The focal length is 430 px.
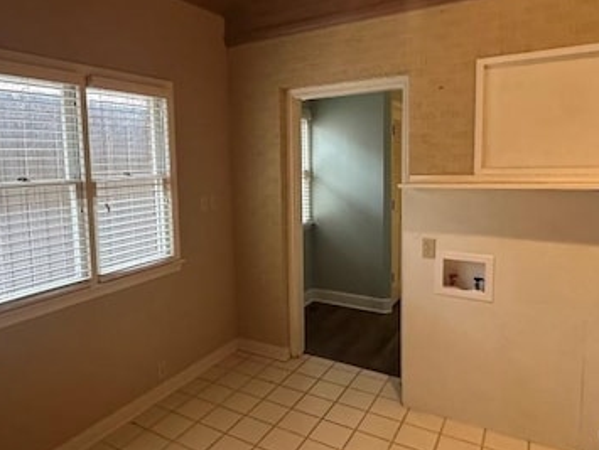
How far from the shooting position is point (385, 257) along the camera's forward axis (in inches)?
182

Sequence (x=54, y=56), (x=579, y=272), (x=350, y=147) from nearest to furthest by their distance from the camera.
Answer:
(x=54, y=56) → (x=579, y=272) → (x=350, y=147)

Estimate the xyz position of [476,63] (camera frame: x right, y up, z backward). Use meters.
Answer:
(1.03, 0.98, -2.63)

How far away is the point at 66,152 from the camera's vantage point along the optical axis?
2272 millimetres

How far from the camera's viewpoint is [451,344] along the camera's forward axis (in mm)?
2871

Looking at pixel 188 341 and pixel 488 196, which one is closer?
pixel 488 196

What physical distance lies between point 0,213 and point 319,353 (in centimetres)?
272

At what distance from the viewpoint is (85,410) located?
2479 mm

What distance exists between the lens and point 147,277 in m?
2.85

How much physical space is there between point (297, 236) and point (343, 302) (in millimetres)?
1603

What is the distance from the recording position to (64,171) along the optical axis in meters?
2.27

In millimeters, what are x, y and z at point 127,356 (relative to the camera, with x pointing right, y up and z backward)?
(-1138, -849, -2738)

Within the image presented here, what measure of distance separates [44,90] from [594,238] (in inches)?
120

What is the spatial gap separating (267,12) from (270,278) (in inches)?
83.4

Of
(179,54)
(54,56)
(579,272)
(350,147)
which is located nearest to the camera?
(54,56)

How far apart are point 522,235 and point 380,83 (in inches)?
50.5

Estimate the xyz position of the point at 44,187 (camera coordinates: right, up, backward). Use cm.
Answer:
(-139, 21, -217)

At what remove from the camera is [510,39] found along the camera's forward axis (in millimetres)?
2545

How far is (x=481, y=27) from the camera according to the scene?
259 cm

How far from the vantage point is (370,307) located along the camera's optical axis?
189 inches

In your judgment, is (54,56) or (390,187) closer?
(54,56)

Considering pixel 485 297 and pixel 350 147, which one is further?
pixel 350 147

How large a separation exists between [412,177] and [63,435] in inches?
103
